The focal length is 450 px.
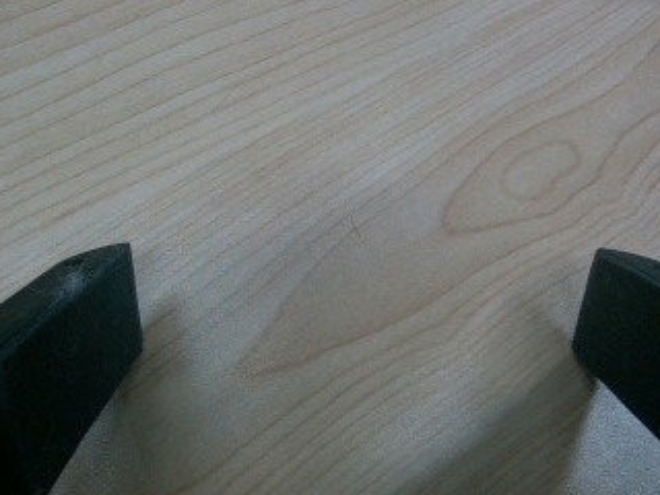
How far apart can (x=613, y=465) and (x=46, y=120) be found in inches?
6.25

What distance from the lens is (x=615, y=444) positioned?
9.0 cm

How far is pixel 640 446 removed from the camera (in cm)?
9.0

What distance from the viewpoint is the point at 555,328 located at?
0.329ft

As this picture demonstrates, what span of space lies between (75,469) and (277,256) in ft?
0.195

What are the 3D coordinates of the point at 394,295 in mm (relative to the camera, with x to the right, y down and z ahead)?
(15, 11, 103)

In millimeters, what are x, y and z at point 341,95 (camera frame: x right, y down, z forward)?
(3, -43, 127)

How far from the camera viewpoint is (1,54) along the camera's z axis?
5.16 inches

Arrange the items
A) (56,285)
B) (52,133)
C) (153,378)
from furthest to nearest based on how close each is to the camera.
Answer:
(52,133), (153,378), (56,285)

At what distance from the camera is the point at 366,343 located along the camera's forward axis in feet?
0.321

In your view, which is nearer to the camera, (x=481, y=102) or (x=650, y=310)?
(x=650, y=310)

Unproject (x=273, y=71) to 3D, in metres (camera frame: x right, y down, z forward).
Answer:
(-0.017, -0.052, 0.131)

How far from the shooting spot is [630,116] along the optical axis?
127 millimetres

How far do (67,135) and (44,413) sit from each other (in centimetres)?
8.6

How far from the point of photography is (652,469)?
0.291 feet

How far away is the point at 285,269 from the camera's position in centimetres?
10.5

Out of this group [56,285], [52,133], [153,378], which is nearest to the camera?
[56,285]

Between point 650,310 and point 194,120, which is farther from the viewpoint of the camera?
point 194,120

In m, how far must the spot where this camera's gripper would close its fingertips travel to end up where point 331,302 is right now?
0.014

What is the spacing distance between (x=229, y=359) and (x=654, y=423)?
0.251 feet

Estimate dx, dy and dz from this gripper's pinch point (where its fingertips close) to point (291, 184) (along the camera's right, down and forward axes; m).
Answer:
(-0.016, -0.024, 0.001)

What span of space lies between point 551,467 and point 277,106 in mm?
108

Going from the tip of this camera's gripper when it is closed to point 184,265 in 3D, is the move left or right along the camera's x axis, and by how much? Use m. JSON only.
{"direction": "left", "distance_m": 0.040}

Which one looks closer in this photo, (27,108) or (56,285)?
(56,285)

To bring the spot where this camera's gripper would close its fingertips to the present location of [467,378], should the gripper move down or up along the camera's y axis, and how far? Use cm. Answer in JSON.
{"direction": "down", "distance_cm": 2.0}

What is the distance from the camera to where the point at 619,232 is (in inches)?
4.37

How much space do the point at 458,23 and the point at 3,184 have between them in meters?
0.139
